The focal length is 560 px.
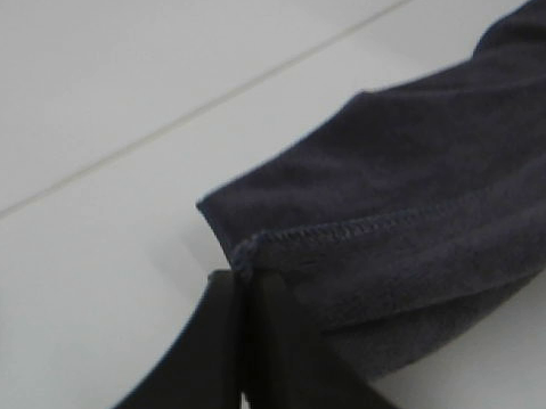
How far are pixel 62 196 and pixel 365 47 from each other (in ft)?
0.805

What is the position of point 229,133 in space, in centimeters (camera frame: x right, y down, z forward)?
(-3.0, -4.9, 38.3)

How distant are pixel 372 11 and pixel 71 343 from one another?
1.106 feet

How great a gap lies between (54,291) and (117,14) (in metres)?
0.339

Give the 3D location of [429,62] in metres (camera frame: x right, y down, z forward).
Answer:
(0.109, -0.099, 0.393)

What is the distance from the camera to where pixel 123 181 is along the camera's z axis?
0.370m

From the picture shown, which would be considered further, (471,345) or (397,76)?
(397,76)

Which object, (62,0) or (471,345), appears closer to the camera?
(471,345)

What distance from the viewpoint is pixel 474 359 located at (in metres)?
0.243

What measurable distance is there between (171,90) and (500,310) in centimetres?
28.7

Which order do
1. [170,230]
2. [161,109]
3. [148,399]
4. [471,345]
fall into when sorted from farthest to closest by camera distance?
1. [161,109]
2. [170,230]
3. [471,345]
4. [148,399]

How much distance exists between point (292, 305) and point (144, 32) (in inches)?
18.31

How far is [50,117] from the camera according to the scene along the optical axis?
44.1cm

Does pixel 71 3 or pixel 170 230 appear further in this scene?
pixel 71 3

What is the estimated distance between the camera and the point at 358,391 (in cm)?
7.7

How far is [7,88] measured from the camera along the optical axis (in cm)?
48.9

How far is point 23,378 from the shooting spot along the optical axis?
0.279 m

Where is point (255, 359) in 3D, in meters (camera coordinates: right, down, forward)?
(-0.003, 0.027, 0.101)

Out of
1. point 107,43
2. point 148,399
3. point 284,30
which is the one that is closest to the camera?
point 148,399

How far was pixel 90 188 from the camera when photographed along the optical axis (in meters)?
0.372

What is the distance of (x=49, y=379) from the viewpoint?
0.276 metres

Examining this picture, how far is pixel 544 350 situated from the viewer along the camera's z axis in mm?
240

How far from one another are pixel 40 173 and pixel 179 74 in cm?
13.5
